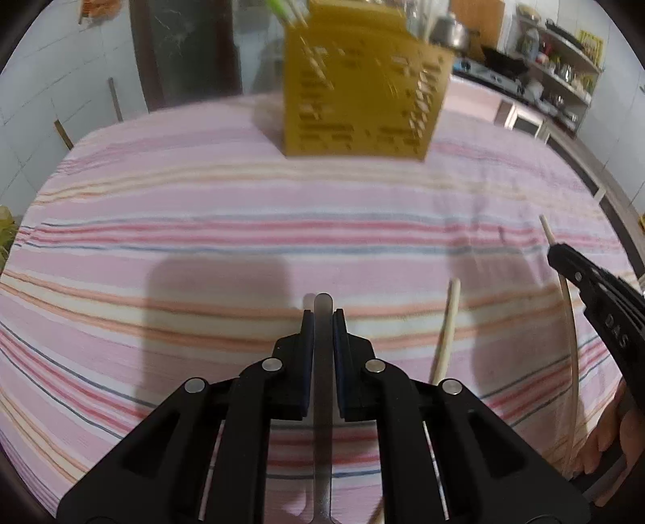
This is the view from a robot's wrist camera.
Where in the image can you see the metal utensil? -> column 323, row 382
Does the striped cloth at column 201, row 210 sit beyond the 0.3 metres mark from the camera? (Y/N) -> N.
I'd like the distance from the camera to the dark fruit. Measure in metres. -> I can't answer that: there isn't a dark fruit in the photo.
